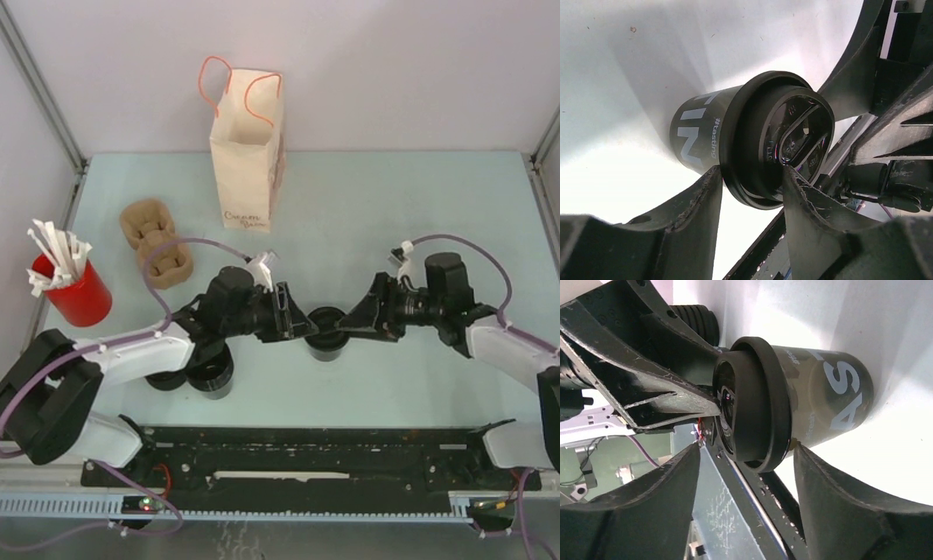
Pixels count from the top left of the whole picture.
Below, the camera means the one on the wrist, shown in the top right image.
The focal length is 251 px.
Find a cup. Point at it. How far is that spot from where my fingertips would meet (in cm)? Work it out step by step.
Where the fingertips would meet: at (751, 170), depth ≈ 14.9 cm
Cup: at (704, 134), depth ≈ 15.9 cm
Forward = object depth - fingertip depth = 15.9 - 14.9 = 1.0 cm
Right of the fingertips ≈ -3.0 cm
Down from the fingertips ≈ -2.2 cm
Distance = √(forward² + right² + down²) = √(1.0² + (-3.0)² + (-2.2)²) = 3.9 cm
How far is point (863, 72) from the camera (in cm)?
20.5
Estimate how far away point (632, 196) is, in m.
0.190
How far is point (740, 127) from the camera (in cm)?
13.7
